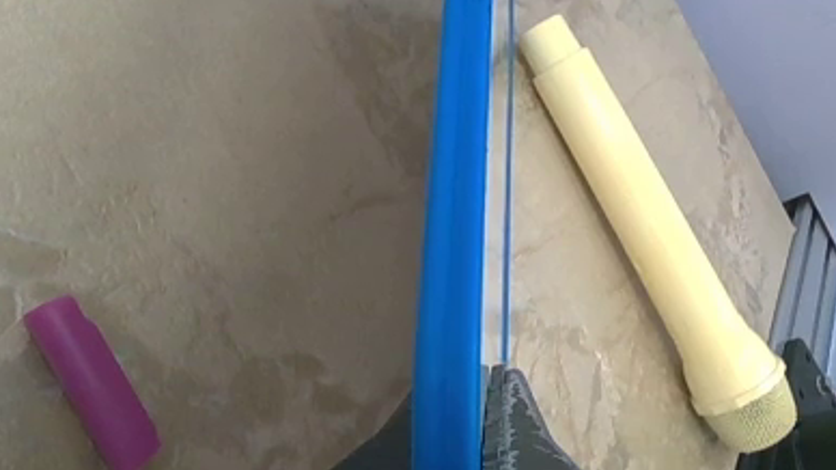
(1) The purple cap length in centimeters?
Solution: About 4.2 centimetres, I think.
